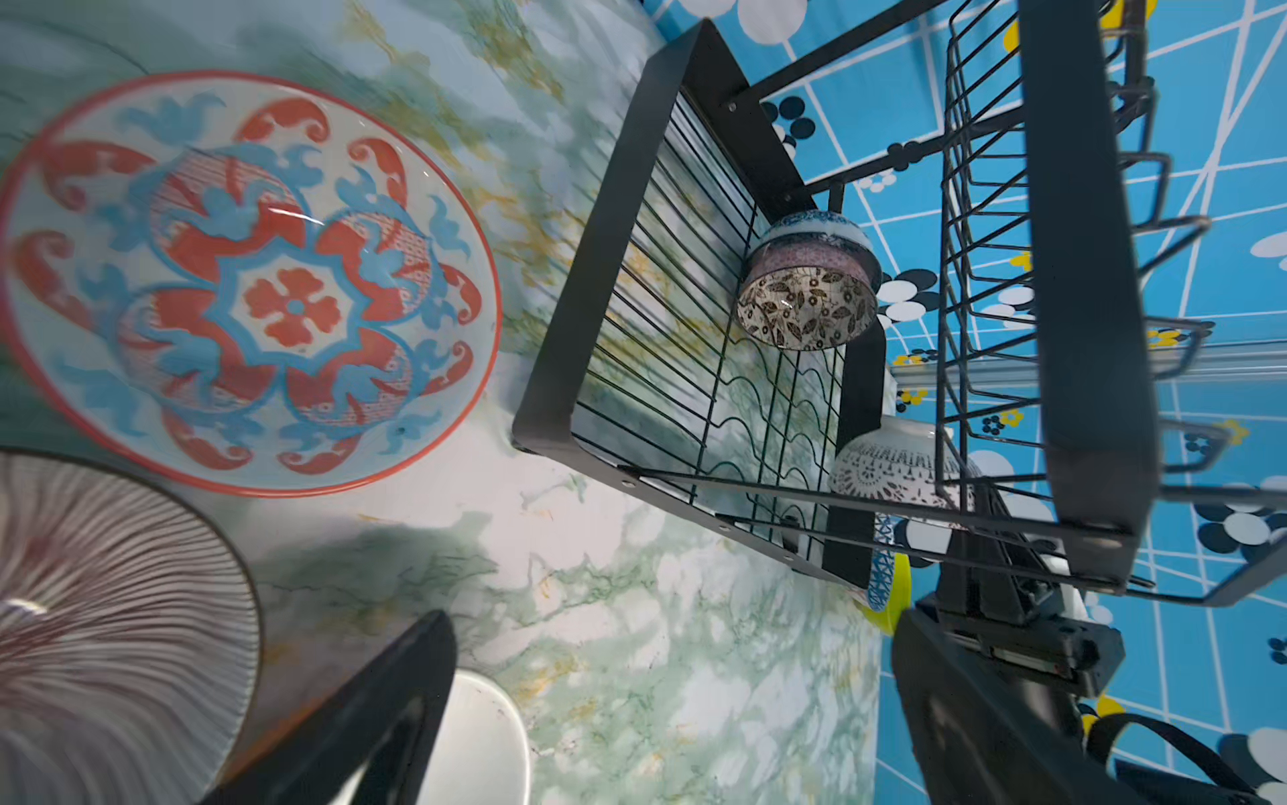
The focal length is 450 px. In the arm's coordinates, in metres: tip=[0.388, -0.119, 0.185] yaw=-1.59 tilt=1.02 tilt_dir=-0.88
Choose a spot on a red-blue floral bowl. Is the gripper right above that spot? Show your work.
Red-blue floral bowl: at (251, 279)
Where the gripper would land: (369, 532)
Gap right in the image ≈ -0.049 m
Gap up in the image ≈ 0.096 m
Image right, in the arm's axes = (cos(yaw), sin(yaw)) = (cos(-1.59), sin(-1.59)) = (-0.019, -1.000)
Image up, in the arm's axes = (-sin(yaw), cos(yaw)) = (1.000, -0.019)
Move = gap right · image right + gap up · image up = -0.049 · (-0.019, -1.000) + 0.096 · (1.000, -0.019) = (0.097, 0.047) m
Goal = tip + move = (0.388, -0.119) + (0.097, 0.047) = (0.485, -0.072) m
Length of the move = √(0.097² + 0.047²) = 0.108 m
Lined up (within 0.02 m)? 0.108 ≥ 0.02, so no
